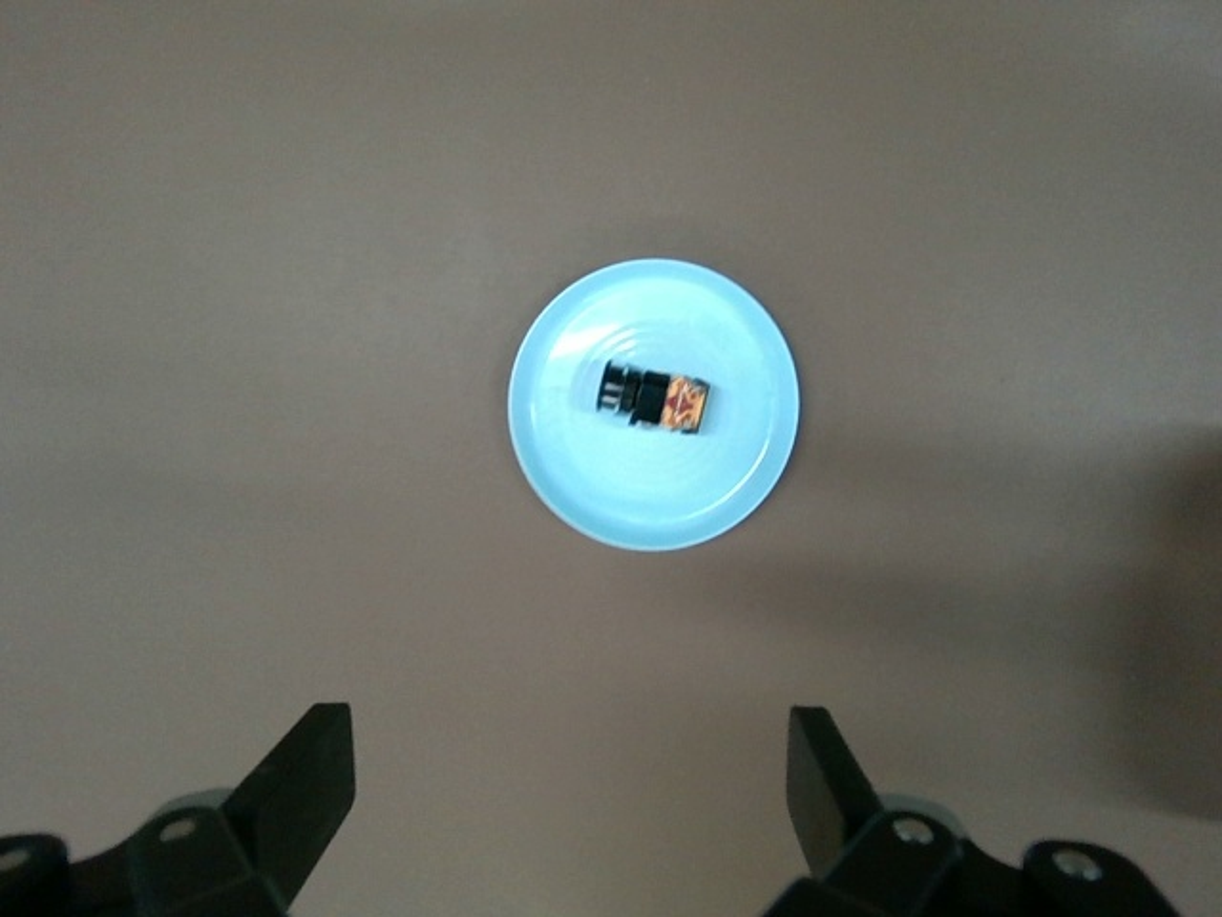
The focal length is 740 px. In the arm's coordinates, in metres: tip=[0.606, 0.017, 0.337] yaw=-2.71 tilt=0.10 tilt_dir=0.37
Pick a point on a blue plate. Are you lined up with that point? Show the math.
Blue plate: pixel (642, 488)
Going straight down, the gripper lands at: (653, 519)
Offset right in the picture ≈ -0.007 m
Offset up in the picture ≈ 0.021 m
Picture right, in the arm's axes = (cos(yaw), sin(yaw)) = (cos(-2.71), sin(-2.71)) = (-0.908, -0.418)
Picture up, in the arm's axes = (-sin(yaw), cos(yaw)) = (0.418, -0.908)
Move = offset right × picture right + offset up × picture up = -0.007 × (-0.908, -0.418) + 0.021 × (0.418, -0.908) = (0.015, -0.016) m
Target = tip + move = (0.606, 0.017) + (0.015, -0.016) = (0.621, 0.001) m
Distance to move = √(0.015² + (-0.016)²) = 0.022 m
Lined up (within 0.02 m)? 0.022 ≥ 0.02, so no
